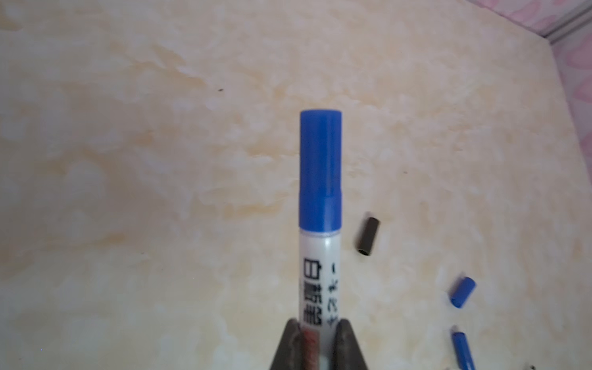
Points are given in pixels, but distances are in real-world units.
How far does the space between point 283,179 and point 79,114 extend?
157mm

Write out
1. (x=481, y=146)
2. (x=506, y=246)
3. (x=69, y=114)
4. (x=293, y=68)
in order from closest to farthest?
(x=69, y=114) → (x=293, y=68) → (x=506, y=246) → (x=481, y=146)

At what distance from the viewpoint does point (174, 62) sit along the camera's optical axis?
0.785ft

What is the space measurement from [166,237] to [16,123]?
0.387 feet

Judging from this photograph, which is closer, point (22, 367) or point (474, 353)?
point (22, 367)

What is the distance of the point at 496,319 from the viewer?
0.307 meters

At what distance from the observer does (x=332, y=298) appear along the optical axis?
84 mm

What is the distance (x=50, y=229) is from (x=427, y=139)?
0.370 meters

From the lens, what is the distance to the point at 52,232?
18.5cm

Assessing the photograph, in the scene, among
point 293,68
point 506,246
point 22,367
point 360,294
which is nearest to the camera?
point 22,367

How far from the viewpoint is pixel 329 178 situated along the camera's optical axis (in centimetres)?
7.9

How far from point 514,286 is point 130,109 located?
0.468m

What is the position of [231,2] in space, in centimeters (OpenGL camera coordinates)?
(-6.4, 17.2, -27.3)

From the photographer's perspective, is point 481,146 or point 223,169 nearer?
point 223,169

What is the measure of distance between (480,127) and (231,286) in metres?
0.399

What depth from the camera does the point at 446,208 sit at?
1.041 ft

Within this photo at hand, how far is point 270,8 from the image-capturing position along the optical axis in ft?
0.948

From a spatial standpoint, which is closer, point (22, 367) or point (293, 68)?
point (22, 367)

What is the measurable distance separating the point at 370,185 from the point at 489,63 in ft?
1.150

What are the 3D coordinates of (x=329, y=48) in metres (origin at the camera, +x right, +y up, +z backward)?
(0.040, 0.149, -0.307)

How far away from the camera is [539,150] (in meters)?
0.429

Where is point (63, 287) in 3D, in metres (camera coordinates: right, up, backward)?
(-0.146, -0.060, -0.180)

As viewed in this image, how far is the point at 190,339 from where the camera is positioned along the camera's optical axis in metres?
0.198
